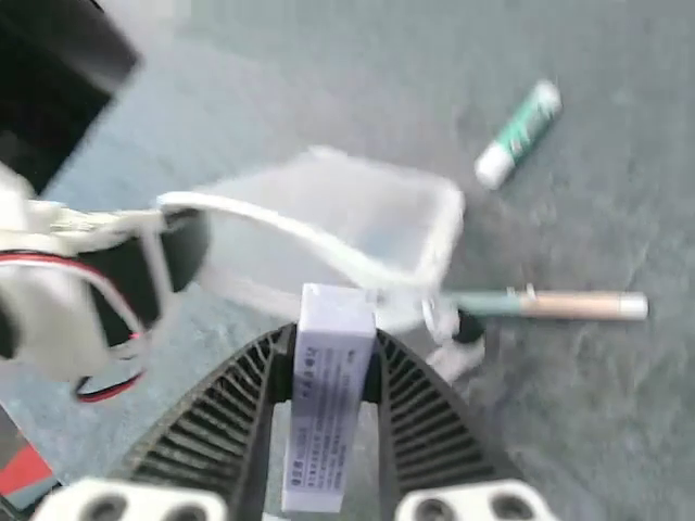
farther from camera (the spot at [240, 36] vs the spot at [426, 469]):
the spot at [240, 36]
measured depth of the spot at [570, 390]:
0.300 metres
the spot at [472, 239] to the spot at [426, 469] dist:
0.288 metres
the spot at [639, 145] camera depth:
0.342 metres
